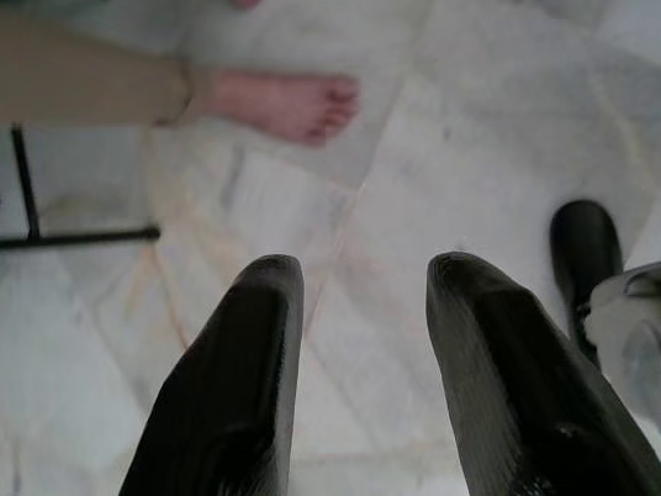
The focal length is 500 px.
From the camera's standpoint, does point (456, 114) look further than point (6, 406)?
No

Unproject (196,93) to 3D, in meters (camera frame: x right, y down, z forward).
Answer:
(-0.171, -0.196, 0.618)

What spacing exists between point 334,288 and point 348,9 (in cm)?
38.8

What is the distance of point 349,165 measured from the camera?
2.224 feet

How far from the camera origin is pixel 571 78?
0.58m

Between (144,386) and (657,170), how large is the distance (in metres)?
0.80

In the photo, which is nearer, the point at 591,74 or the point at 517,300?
the point at 517,300

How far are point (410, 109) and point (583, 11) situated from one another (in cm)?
23.1

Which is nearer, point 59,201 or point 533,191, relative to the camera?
point 533,191

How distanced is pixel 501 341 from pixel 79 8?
1021 millimetres

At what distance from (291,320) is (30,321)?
0.99 metres

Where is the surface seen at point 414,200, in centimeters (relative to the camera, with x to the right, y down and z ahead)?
(11.0, -6.2, 64.9)

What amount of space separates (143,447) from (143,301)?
813mm

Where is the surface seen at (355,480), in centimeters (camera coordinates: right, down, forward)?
(3.4, 32.4, 69.0)

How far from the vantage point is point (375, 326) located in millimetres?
675

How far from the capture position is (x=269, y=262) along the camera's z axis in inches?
3.46

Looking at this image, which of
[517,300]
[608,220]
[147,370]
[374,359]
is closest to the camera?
[517,300]

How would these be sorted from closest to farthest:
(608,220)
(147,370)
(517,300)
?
(517,300)
(608,220)
(147,370)

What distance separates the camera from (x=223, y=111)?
68.1 cm

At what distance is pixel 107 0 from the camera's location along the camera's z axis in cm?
83.9

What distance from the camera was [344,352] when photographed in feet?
2.27

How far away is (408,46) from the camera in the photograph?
25.35 inches

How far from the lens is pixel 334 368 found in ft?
2.29
